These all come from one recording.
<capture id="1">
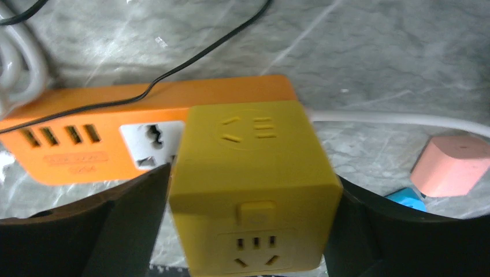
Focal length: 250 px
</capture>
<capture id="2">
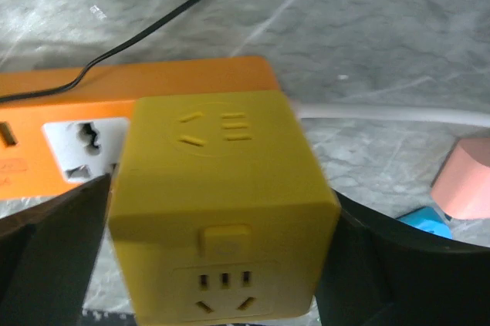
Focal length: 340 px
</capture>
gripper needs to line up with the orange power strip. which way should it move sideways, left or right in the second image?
left

